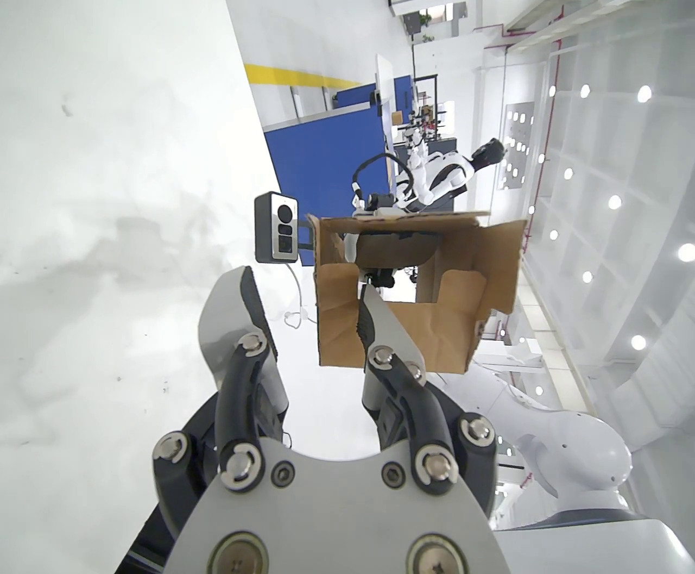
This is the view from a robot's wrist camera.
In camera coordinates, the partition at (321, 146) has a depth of 3.1 feet.
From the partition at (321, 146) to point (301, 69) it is 5.3 feet.
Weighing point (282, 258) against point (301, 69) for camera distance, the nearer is point (282, 258).
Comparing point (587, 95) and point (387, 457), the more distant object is point (587, 95).
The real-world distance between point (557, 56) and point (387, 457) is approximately 30.0 feet.
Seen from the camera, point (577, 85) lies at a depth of 16.3 feet.
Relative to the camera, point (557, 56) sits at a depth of 17.5 feet.
